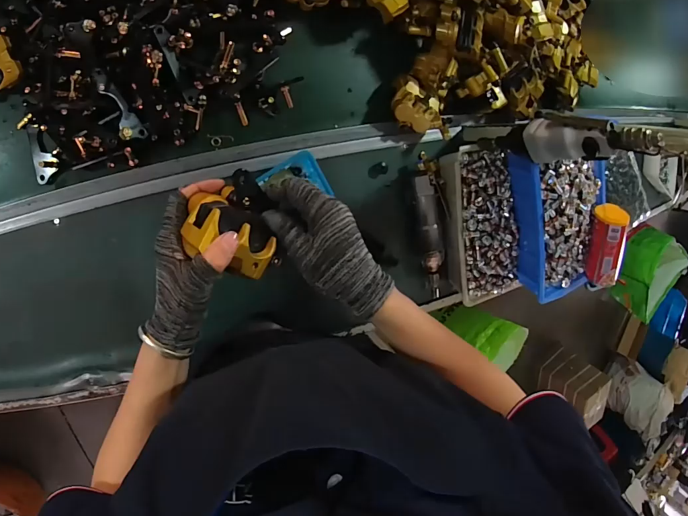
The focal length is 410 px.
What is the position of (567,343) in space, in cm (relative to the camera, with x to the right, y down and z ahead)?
(119.7, 42.0, 185.0)

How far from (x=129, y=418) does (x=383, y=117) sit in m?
0.520

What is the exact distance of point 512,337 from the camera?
906 mm

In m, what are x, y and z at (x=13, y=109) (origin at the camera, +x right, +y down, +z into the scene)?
(-0.420, -0.206, 0.376)

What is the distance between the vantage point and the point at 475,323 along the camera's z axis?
0.952 meters

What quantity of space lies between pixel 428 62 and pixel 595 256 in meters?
0.400

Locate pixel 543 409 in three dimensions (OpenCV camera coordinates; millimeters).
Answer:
(173, 119, 289)

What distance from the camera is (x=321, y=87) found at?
0.544 metres

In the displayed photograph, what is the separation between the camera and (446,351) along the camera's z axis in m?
0.361

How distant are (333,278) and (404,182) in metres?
0.325

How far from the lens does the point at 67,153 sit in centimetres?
41.3

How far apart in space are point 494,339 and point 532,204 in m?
0.457

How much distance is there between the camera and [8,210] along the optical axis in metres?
0.401

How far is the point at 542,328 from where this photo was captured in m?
1.915

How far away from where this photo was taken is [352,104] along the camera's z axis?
571 millimetres

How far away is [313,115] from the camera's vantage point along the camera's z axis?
0.548m

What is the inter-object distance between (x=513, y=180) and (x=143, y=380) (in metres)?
0.562
